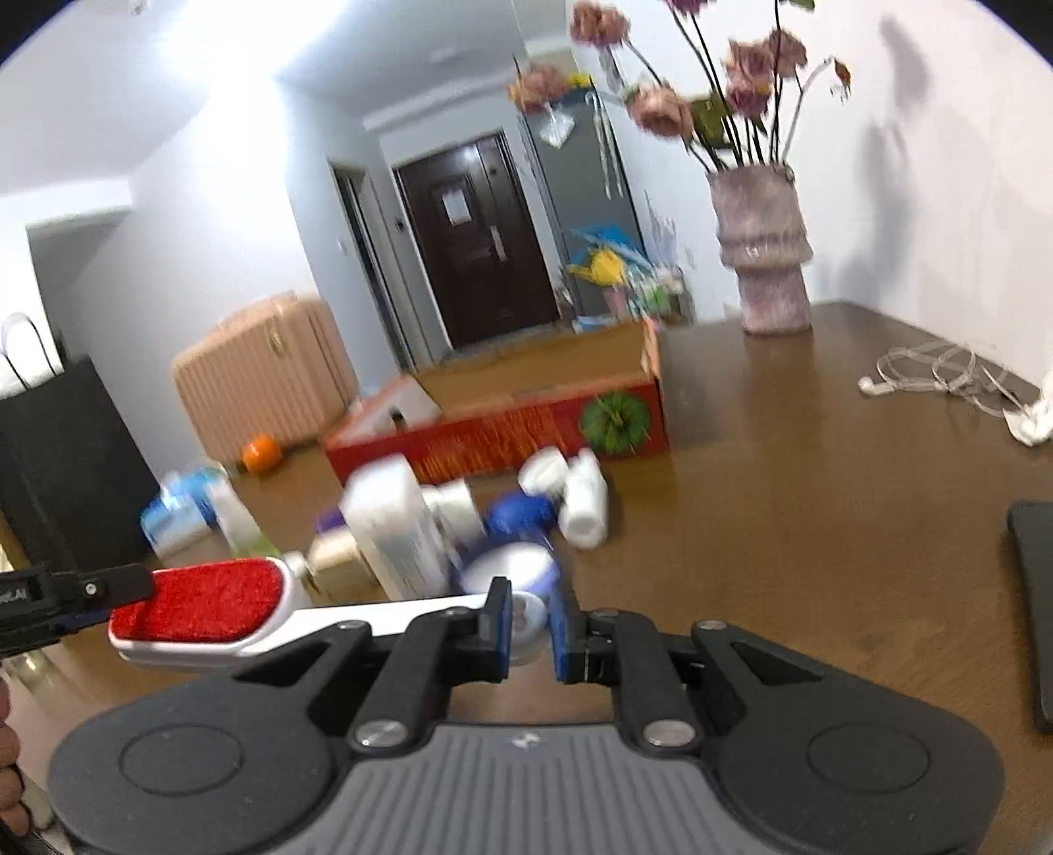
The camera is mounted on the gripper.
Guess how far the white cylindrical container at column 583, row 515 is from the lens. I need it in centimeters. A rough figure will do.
31 cm
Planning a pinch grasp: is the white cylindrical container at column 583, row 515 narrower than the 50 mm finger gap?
Yes
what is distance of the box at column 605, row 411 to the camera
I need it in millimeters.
387 mm
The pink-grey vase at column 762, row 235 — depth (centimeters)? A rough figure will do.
53 cm
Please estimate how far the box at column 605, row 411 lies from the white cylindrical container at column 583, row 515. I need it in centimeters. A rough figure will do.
11 cm
